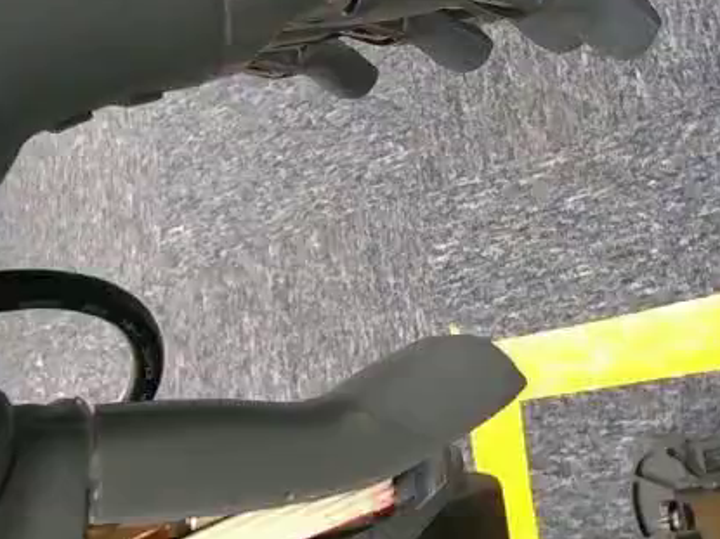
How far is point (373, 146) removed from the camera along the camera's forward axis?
826 mm

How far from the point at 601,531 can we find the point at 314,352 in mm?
376

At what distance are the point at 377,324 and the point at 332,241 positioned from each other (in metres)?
0.118

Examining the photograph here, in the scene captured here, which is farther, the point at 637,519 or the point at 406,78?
the point at 406,78

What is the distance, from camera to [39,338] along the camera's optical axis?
51.75 inches

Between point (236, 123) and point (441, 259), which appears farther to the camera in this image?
point (236, 123)

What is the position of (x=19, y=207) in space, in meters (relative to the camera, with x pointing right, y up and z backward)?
(-0.589, 0.113, -1.385)

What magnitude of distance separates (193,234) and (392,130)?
1.187ft

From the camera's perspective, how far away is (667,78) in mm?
600

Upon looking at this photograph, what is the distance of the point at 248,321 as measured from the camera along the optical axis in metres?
0.952

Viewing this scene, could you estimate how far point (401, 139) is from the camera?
80.0cm

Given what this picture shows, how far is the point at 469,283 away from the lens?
2.391 ft

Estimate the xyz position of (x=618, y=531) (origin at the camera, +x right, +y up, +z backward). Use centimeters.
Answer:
(21.7, -22.0, -61.4)

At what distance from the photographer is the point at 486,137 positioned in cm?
72.5

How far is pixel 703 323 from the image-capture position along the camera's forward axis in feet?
1.876

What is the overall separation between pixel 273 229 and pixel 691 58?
1.746ft

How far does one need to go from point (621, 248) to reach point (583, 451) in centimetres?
18.0

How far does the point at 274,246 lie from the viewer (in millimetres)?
929

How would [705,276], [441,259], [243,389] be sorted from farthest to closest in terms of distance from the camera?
[243,389], [441,259], [705,276]

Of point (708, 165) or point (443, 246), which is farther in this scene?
point (443, 246)

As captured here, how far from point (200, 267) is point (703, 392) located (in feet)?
2.205

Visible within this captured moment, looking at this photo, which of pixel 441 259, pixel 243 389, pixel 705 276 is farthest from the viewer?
pixel 243 389

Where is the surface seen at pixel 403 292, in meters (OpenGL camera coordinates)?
(0.047, -0.023, -0.785)
